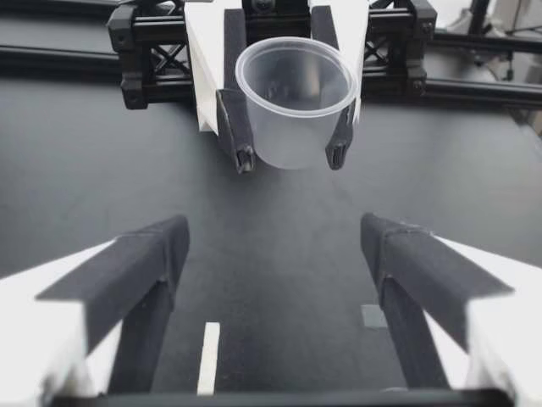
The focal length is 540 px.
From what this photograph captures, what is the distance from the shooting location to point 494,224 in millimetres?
383

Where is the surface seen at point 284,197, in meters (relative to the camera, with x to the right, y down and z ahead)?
(-0.002, -0.002, 0.387)

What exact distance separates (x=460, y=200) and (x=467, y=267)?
0.337 m

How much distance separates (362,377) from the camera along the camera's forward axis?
0.273 meters

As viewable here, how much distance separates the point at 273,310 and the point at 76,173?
187 millimetres

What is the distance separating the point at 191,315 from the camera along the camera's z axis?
296 millimetres

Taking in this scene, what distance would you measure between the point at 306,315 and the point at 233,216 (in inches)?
3.76

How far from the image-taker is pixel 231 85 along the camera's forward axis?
0.195 m

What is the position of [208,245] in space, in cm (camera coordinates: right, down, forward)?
(-5.0, 2.8, 34.1)

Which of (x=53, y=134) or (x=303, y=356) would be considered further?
(x=53, y=134)

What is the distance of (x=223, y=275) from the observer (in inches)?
12.67

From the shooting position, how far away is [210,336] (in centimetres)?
28.6

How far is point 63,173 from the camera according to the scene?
0.389 metres

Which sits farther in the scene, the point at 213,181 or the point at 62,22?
the point at 62,22

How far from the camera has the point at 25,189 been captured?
1.218 feet

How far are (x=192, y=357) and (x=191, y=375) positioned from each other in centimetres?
1.0

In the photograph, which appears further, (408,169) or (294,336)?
(408,169)

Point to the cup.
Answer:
[295,103]
